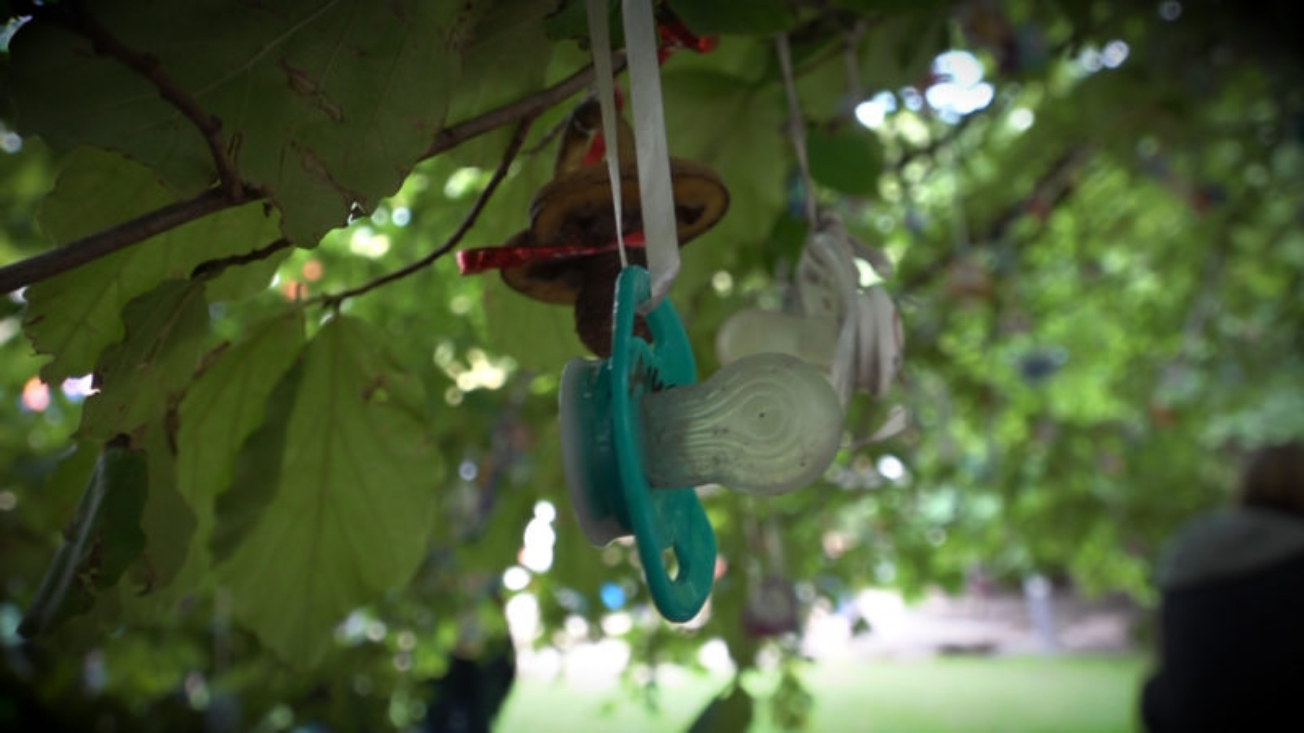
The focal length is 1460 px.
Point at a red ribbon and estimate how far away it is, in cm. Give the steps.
Location: (535, 254)
Edges: (458, 263), (643, 241)
Span in pixels = √((643 - 458)² + (263 - 241)²) = 186 px
Actual span ≈ 2.7 cm
Distance from the camera = focal length × actual span / span in pixels = 1460 × 2.7 / 186 = 21.2 cm
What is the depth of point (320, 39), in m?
0.189
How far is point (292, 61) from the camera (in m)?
0.189
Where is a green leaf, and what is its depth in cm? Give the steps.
Location: (338, 497)
Edges: (289, 657), (387, 344)
Span in pixels = √((387 - 289)² + (657 - 344)²) = 328 px
Actual span ≈ 5.9 cm
Distance from the camera = focal length × actual span / span in pixels = 1460 × 5.9 / 328 = 26.3 cm
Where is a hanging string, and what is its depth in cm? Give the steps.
Location: (797, 131)
Edges: (781, 33), (814, 230)
Span in pixels = √((814 - 781)² + (230 - 33)²) = 200 px
Actual span ≈ 3.4 cm
Distance from the camera = focal length × actual span / span in pixels = 1460 × 3.4 / 200 = 24.8 cm
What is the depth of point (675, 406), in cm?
19.2
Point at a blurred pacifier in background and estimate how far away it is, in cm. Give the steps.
Location: (830, 320)
Edges: (794, 292), (905, 416)
Span in pixels = √((905 - 794)² + (416 - 292)²) = 166 px
Actual span ≈ 2.8 cm
Distance from the camera = focal length × actual span / span in pixels = 1460 × 2.8 / 166 = 24.6 cm
